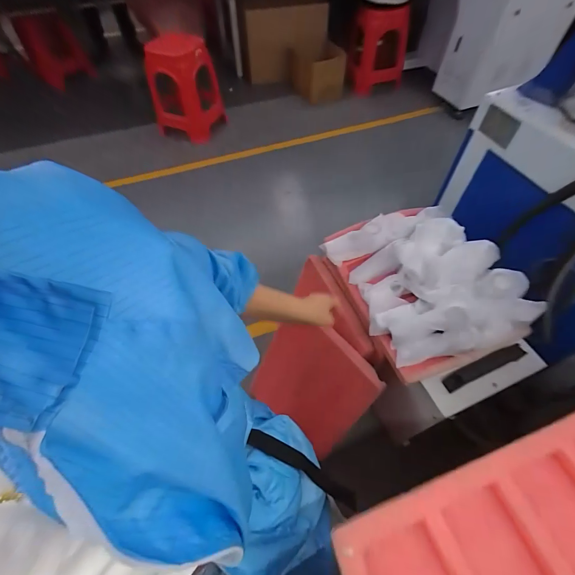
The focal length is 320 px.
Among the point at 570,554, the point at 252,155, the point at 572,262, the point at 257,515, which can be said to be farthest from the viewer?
the point at 252,155

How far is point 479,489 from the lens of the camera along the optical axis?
0.304m

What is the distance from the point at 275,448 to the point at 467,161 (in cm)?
93.5

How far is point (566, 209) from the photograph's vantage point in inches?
26.52

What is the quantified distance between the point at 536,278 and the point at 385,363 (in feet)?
1.472

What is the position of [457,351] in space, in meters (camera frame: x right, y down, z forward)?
(0.366, 0.139, 0.679)

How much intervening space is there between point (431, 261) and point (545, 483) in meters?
0.476

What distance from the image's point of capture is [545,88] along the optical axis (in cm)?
80.9

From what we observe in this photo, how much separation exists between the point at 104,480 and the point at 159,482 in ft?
0.100

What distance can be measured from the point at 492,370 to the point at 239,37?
2.418 meters

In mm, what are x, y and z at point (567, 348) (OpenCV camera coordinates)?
(698, 151, 788)

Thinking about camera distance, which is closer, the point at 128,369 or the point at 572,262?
the point at 128,369

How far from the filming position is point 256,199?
2.151 m

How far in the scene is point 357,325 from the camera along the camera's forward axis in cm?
81.1

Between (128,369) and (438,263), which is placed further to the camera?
(438,263)

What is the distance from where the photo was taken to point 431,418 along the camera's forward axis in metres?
0.713

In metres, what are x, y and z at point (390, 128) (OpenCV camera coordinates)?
(0.728, -1.128, 2.231)

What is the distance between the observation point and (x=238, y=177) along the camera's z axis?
210.1cm

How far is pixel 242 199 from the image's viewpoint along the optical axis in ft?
7.063

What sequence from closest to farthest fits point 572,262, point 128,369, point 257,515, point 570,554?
1. point 128,369
2. point 570,554
3. point 257,515
4. point 572,262

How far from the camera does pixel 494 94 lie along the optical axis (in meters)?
0.804

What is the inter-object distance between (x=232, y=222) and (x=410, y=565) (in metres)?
2.114

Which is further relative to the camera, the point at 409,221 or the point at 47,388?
the point at 409,221
